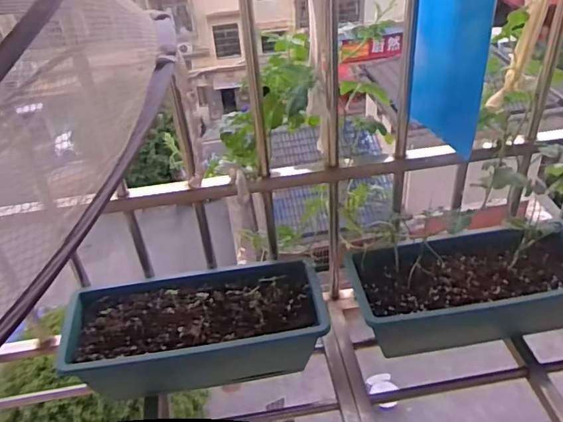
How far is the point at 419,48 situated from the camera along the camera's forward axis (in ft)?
2.479

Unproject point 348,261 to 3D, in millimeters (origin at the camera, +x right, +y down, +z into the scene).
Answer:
(125, 96, 970)

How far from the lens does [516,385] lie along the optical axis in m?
1.252

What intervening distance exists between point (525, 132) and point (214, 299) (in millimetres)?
621

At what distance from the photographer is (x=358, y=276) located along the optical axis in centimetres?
94.0

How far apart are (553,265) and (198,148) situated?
0.811 meters

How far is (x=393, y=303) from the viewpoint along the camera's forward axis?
0.901m

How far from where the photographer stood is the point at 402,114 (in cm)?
84.0

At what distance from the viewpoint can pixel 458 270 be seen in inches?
37.83

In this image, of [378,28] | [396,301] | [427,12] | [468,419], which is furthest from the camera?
[468,419]

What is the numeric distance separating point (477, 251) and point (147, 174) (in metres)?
0.636

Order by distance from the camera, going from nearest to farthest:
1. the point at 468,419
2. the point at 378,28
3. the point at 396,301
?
the point at 378,28
the point at 396,301
the point at 468,419

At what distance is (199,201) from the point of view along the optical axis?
87.0 cm

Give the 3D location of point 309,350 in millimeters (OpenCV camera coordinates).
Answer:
(48, 240, 886)

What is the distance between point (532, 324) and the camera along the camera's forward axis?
3.072 feet

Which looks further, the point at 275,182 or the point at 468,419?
the point at 468,419

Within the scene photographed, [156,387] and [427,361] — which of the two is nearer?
[156,387]

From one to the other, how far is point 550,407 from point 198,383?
0.605 metres

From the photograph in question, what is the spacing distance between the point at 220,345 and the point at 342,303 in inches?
12.51

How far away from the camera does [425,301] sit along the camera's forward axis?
2.952 ft

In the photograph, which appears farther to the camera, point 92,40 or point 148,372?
point 148,372

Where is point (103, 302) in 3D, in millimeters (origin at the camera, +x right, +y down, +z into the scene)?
(-319, 163, 923)

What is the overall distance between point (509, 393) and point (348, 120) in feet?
2.710
